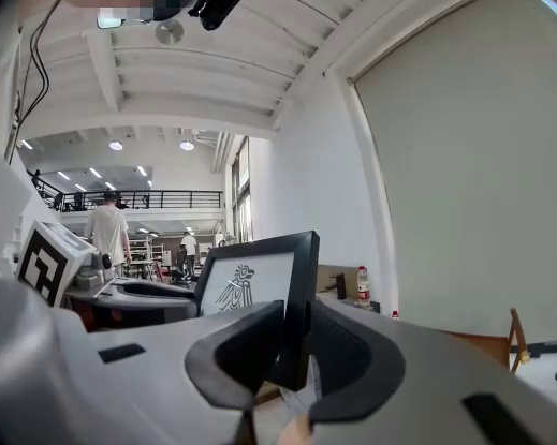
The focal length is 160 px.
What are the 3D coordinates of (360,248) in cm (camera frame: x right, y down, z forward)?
(53.3, 17.1, 97.6)

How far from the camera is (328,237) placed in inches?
49.69

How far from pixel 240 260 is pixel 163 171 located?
827.3 cm

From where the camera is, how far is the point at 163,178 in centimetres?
630.4

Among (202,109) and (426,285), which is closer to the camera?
(426,285)

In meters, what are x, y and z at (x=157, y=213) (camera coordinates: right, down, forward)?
(-5.330, -0.376, 6.372)

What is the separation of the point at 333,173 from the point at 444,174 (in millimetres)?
764

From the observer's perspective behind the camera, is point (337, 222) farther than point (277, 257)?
Yes

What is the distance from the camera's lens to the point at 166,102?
147.3 cm

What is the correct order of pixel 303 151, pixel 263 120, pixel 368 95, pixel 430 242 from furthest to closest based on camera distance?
pixel 263 120, pixel 303 151, pixel 368 95, pixel 430 242

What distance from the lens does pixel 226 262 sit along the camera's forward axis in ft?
0.51

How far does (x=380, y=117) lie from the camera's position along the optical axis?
954 millimetres

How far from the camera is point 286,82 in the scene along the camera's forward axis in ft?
4.98

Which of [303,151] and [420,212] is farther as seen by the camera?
[303,151]

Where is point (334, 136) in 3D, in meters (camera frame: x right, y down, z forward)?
(0.432, -0.688, 1.154)

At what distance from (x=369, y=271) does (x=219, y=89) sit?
7.648ft

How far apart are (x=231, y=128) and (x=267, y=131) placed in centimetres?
48.0

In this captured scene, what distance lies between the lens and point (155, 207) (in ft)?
20.78

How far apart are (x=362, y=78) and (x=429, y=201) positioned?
1.21 metres

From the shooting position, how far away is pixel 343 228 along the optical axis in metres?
1.11

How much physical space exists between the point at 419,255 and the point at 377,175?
1.981 ft

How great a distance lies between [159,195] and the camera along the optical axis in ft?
21.48

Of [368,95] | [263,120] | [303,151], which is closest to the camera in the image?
[368,95]
